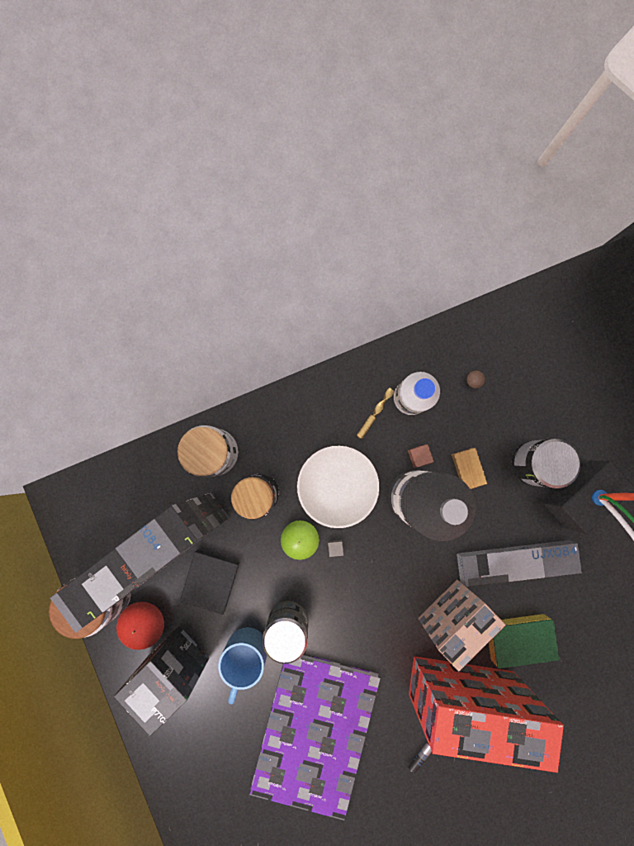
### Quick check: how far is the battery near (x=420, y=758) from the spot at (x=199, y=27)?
~193.2 cm

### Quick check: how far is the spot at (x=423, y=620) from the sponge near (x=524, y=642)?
~16.2 cm

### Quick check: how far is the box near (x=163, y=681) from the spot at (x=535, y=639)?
~57.3 cm

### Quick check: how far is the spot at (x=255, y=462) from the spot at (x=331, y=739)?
~45.8 cm

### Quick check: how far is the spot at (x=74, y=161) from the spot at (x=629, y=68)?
~143.0 cm

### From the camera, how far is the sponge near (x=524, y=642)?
~102.7 cm

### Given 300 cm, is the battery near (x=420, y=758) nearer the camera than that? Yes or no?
yes

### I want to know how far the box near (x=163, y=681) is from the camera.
~87.9 cm

